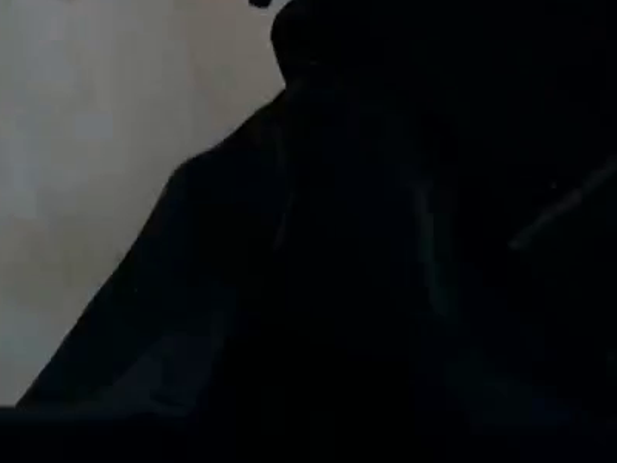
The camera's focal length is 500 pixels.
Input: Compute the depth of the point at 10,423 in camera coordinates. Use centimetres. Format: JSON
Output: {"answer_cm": 3.3}
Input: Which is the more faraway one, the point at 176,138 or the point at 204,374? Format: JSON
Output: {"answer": "point at 176,138"}
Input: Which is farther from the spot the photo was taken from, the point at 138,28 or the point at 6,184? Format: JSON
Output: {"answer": "point at 138,28"}
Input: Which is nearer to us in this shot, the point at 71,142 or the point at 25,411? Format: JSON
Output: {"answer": "point at 25,411"}
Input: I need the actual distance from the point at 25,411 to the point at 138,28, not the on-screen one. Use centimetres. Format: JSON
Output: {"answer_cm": 21.9}
